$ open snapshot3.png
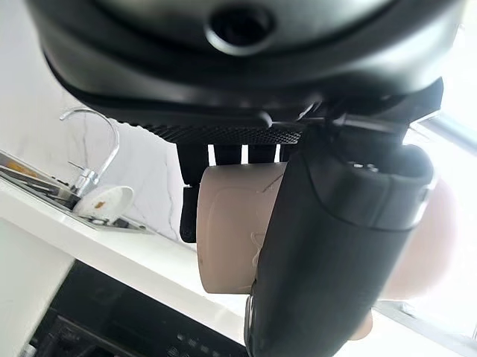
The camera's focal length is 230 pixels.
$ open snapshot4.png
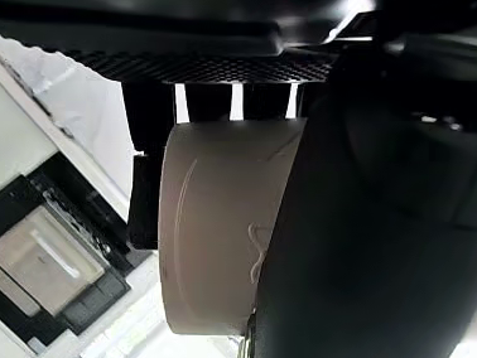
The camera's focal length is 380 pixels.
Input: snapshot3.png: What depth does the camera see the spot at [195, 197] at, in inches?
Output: 5.1 inches
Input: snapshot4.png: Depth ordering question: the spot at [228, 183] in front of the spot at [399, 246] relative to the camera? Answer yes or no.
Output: no
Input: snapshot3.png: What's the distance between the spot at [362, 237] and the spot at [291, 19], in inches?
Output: 2.2 inches
